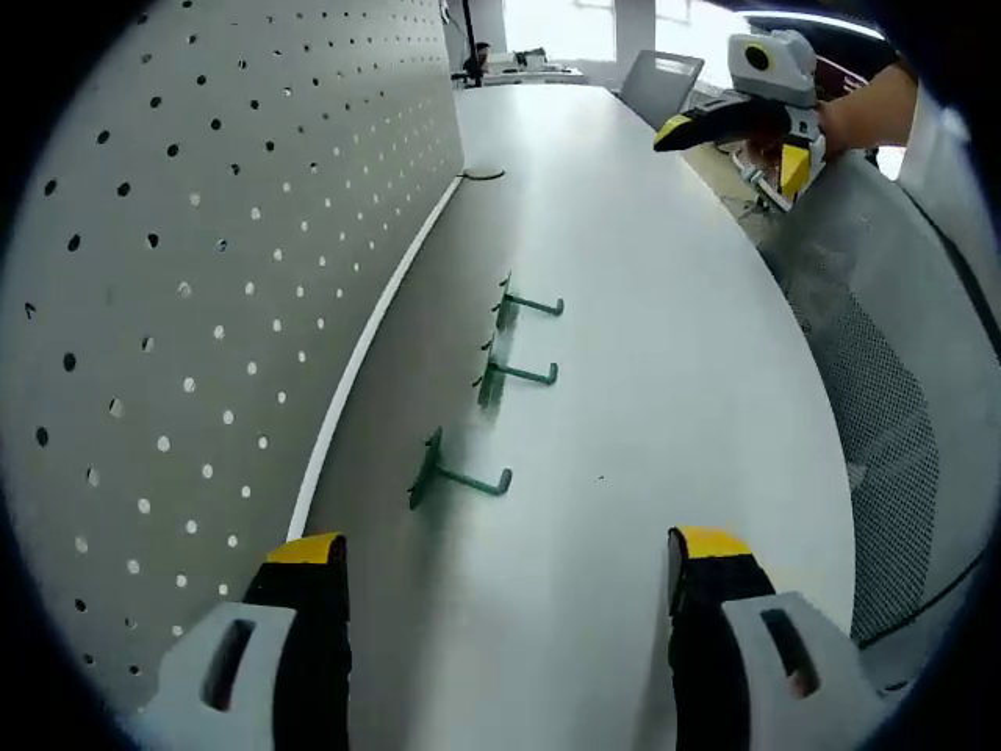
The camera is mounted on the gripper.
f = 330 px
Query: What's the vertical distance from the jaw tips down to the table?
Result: 1.3 inches
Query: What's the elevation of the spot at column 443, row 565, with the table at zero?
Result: 0.0 inches
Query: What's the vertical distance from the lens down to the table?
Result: 6.4 inches
